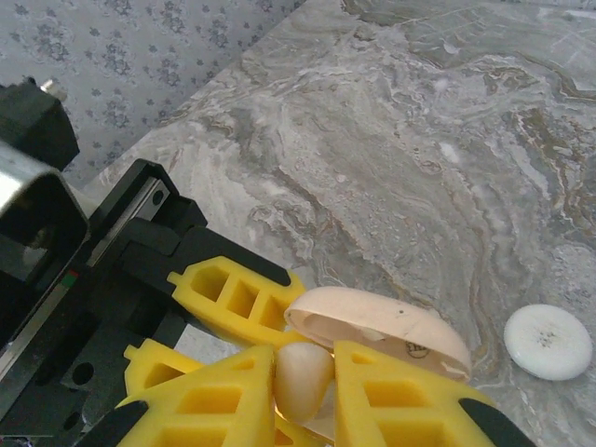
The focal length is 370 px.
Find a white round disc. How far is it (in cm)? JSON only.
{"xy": [548, 342], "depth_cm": 23.5}
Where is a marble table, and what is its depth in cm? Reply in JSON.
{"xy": [391, 140], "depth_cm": 40.8}
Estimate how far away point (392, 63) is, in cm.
48.5
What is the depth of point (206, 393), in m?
0.072
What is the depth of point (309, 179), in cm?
41.7
